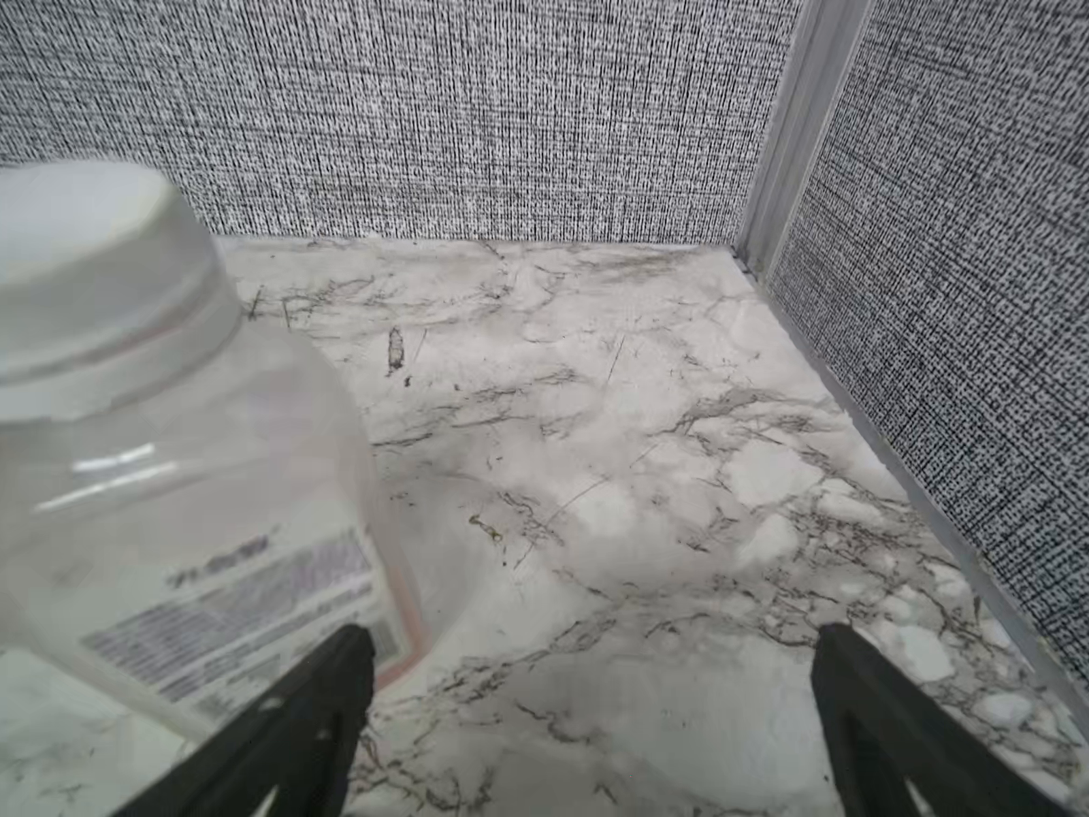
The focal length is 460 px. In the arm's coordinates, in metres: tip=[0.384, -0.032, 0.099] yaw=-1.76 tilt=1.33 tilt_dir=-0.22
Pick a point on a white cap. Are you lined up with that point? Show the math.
White cap: pixel (102, 301)
Where the gripper would land if it went straight down: (577, 778)
Error right in the image ≈ -0.077 m
Error up in the image ≈ 0.017 m
Image right, in the arm's axes = (cos(yaw), sin(yaw)) = (cos(-1.76), sin(-1.76)) = (-0.188, -0.982)
Image up, in the arm's axes = (-sin(yaw), cos(yaw)) = (0.982, -0.188)
Move = error right * image right + error up * image up = -0.077 * (-0.188, -0.982) + 0.017 * (0.982, -0.188) = (0.031, 0.072) m
Goal = tip + move = (0.384, -0.032) + (0.031, 0.072) = (0.415, 0.040) m
Distance to move = sqrt(0.031^2 + 0.072^2) = 0.078 m
Lined up (within 0.02 m)? 0.078 >= 0.02, so no
